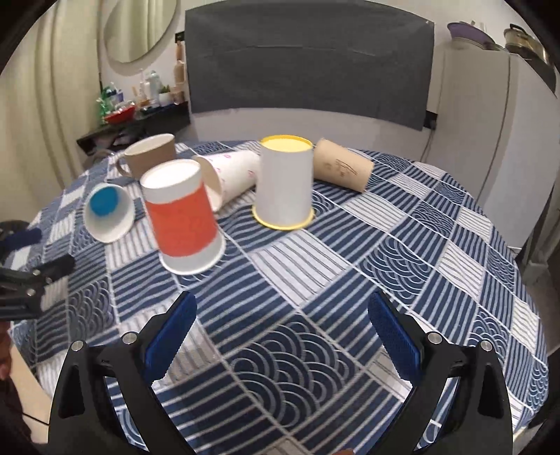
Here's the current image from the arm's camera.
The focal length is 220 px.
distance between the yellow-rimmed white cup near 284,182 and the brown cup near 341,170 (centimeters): 11.9
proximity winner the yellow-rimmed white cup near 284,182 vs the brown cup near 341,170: yellow-rimmed white cup
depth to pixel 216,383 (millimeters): 123
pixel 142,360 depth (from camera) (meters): 0.056
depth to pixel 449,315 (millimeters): 156
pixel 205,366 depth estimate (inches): 5.2
